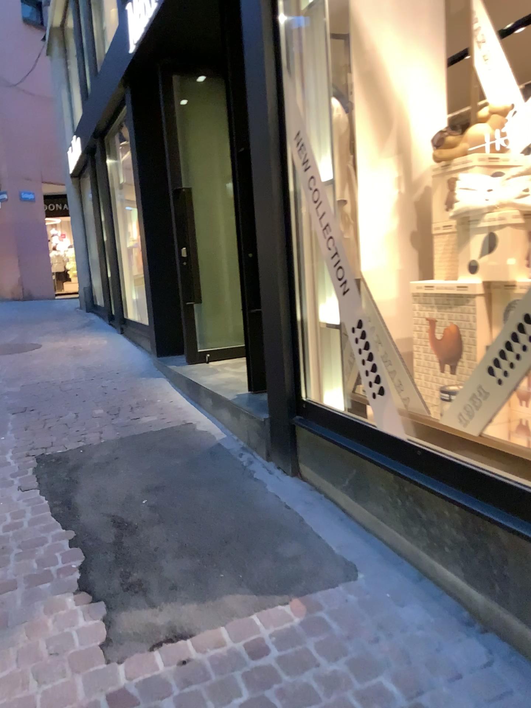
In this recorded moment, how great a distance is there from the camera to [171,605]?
2.03 meters

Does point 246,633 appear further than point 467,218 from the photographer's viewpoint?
No

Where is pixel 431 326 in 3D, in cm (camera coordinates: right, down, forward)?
(84, -10, 292)

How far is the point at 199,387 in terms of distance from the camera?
14.4ft

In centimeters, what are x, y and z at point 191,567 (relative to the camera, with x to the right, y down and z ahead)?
(-28, 85, 226)

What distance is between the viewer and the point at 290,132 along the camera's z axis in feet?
9.07

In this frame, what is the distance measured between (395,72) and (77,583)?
2879mm

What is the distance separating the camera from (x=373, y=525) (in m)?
2.41

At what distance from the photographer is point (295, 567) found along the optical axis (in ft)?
7.27

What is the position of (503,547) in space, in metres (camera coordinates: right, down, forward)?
(0.72, 0.60, 1.75)

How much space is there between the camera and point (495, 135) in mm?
2826

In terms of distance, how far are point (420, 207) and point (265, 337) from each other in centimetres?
110

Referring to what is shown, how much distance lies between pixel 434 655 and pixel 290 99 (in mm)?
2345

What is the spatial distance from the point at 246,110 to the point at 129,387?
2613 millimetres

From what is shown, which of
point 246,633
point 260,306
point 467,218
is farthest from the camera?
point 260,306

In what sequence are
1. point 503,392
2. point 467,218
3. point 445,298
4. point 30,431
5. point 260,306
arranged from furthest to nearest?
1. point 30,431
2. point 260,306
3. point 445,298
4. point 467,218
5. point 503,392

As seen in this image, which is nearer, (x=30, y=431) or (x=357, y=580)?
(x=357, y=580)

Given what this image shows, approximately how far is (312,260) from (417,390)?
2.80 feet

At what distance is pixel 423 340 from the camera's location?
302cm

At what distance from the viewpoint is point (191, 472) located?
3.18m

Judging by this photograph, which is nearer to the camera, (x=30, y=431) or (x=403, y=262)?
(x=403, y=262)

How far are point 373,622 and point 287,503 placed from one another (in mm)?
914

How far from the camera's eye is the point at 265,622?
1.91 m
